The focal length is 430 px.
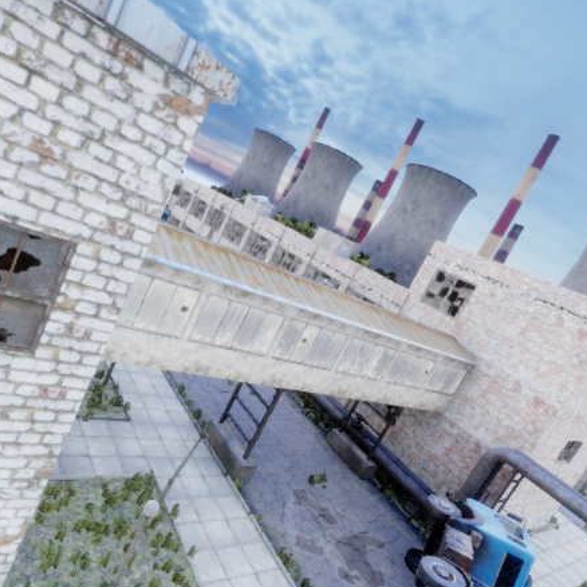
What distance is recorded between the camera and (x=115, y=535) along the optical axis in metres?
11.3

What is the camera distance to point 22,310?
10.5 m

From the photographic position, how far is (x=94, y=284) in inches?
282

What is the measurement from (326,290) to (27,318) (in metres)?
9.91

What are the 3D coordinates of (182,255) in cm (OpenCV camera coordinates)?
(-296, -100, 1114)

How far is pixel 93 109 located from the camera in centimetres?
612

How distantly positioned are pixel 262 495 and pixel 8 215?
14.0 m

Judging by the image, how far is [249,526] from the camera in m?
14.5

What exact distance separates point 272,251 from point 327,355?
655 inches

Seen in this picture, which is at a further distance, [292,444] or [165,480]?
[292,444]

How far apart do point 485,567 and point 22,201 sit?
18177mm

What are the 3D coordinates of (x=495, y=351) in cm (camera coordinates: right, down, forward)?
(978, 288, 2182)

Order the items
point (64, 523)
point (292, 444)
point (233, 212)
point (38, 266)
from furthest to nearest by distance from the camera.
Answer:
point (233, 212), point (292, 444), point (38, 266), point (64, 523)

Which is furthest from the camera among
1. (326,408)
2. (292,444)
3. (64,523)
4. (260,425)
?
(326,408)

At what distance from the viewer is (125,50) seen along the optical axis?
19.9 ft

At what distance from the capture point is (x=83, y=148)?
20.5 ft

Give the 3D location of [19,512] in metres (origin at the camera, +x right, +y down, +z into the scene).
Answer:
(-5.46, 4.35, 8.09)

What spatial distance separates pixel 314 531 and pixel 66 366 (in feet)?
40.4

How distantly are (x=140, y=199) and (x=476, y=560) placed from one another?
16820 millimetres

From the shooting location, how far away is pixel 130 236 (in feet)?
23.6

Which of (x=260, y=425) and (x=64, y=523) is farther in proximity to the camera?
(x=260, y=425)

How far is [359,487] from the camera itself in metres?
20.7

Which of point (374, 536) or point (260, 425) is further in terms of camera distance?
point (374, 536)
